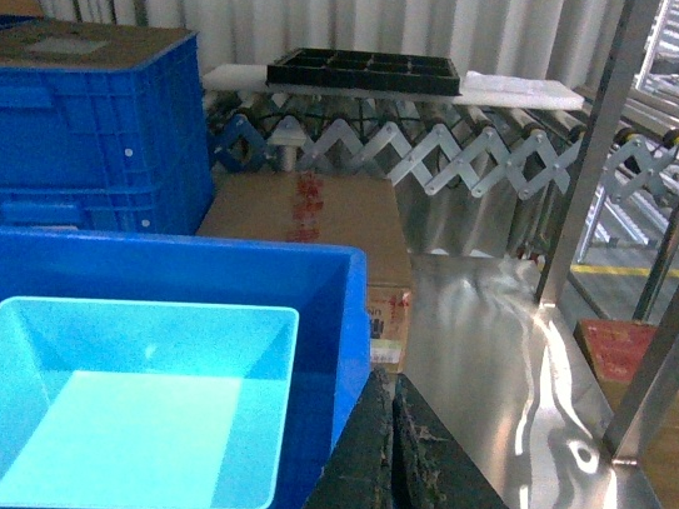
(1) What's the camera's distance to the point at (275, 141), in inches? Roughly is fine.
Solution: 44 in
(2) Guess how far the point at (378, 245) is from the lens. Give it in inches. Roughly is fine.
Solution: 35 in
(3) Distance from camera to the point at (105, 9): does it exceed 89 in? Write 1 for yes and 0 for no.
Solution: 0
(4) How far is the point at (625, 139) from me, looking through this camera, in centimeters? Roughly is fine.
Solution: 116 cm
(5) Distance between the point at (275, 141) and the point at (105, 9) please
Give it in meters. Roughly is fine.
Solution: 0.88 m
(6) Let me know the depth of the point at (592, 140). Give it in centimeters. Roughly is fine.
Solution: 89 cm
